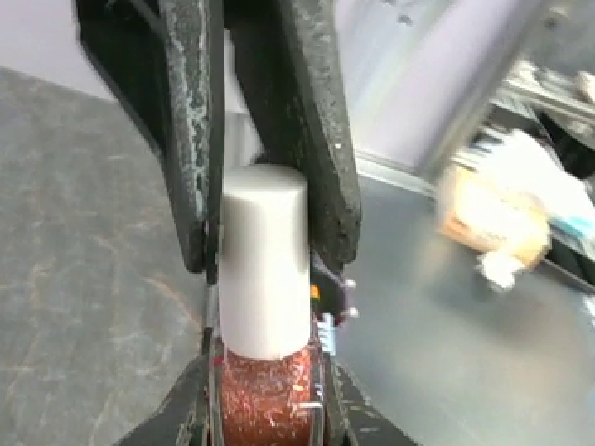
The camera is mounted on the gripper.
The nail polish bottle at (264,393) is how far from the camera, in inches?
4.3
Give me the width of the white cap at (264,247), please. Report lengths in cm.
1.4
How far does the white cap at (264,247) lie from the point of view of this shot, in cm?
10.0
